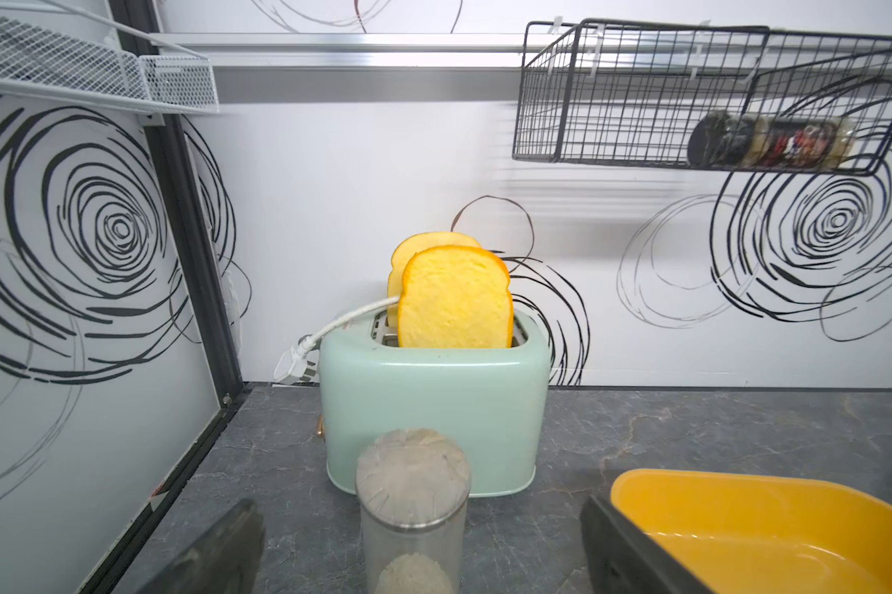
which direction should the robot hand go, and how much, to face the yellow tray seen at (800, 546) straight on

0.353 m to the right; 0.239 m down

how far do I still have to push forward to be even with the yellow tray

0.128 m

